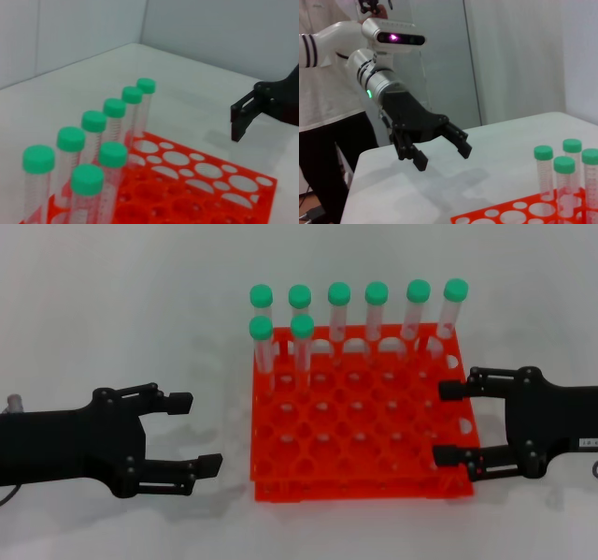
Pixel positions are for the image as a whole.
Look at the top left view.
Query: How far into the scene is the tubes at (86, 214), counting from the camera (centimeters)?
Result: Around 25.8 cm.
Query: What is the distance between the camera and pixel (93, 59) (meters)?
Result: Around 0.807 m.
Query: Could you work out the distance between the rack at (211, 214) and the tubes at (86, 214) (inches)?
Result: Around 5.1 in.
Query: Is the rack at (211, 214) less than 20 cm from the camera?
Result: No.
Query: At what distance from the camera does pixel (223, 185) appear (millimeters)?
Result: Around 395 mm.
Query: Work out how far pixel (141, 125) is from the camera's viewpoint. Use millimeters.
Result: Around 416 mm.
